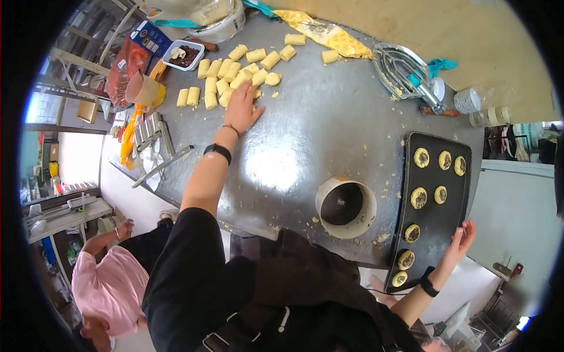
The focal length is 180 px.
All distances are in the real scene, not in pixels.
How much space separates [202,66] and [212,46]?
0.324 ft

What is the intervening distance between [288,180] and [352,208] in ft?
0.69

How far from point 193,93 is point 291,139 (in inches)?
14.40

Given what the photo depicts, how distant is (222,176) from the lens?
387 millimetres

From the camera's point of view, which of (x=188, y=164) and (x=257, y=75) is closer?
(x=257, y=75)

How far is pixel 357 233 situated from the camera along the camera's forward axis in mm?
433

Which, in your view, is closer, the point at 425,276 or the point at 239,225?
the point at 425,276

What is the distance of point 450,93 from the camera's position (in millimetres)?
503

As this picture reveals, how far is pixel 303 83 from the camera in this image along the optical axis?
0.50 meters

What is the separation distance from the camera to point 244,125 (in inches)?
18.01

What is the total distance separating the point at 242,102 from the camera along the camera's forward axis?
450 millimetres

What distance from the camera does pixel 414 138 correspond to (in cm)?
50.9

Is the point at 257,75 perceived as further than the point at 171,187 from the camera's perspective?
No

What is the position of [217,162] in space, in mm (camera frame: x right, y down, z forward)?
(-170, -31, 374)

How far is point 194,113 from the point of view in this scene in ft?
1.68

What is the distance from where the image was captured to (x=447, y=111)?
0.49 metres

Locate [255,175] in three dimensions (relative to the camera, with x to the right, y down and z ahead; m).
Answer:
(-0.118, -0.001, 0.534)

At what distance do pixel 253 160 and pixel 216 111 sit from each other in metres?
0.20

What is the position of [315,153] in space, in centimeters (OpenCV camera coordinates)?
(6.0, -6.5, 52.5)

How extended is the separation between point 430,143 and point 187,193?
2.441 feet

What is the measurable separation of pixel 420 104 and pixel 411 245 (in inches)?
20.65
